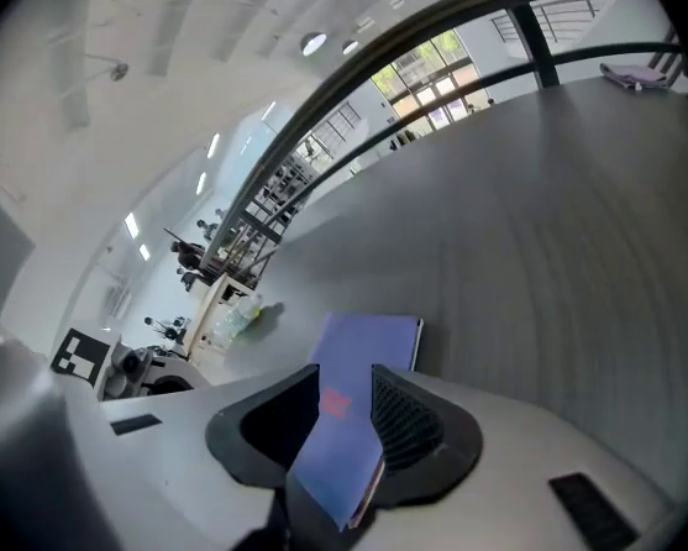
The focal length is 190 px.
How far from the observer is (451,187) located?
0.250m

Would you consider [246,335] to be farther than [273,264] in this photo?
No

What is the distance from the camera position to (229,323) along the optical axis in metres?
0.467

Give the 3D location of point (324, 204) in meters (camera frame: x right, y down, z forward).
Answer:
(-0.067, -0.240, 0.609)

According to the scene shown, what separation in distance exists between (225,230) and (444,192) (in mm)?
1448

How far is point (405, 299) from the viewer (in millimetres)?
207

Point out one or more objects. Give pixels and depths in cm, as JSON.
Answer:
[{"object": "notebook", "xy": [348, 418], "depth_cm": 15.9}]

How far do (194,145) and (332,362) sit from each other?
3599 mm

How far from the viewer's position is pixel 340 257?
0.357m

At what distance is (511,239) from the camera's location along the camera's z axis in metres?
0.150

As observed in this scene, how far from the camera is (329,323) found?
0.853 ft

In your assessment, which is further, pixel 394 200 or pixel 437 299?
pixel 394 200

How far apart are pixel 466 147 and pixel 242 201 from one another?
1.043m

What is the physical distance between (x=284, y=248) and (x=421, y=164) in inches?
18.96

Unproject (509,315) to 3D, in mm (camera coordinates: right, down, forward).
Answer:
(136, 33, 122)

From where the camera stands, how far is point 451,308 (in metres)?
0.163

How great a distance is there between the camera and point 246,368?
37.1 cm

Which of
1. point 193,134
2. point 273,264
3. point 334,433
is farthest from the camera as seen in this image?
point 193,134
